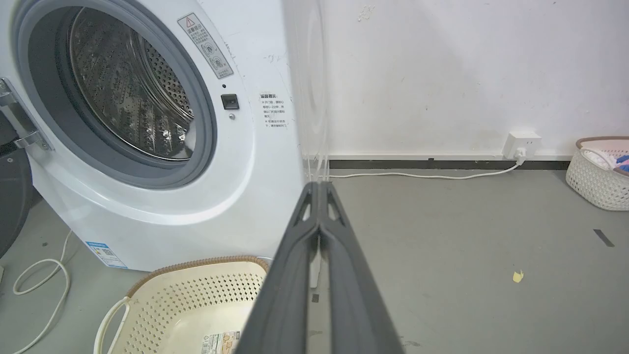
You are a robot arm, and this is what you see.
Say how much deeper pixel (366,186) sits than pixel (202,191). It's 44.7cm deeper.
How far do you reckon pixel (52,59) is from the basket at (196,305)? About 56.4cm.
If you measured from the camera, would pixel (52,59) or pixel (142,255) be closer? Pixel (52,59) is nearer.
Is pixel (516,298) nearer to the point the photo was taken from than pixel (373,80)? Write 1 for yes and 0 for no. 1
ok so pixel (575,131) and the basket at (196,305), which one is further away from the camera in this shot Pixel (575,131), it's more distant.
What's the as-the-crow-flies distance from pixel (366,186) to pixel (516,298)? 52.0cm or so.
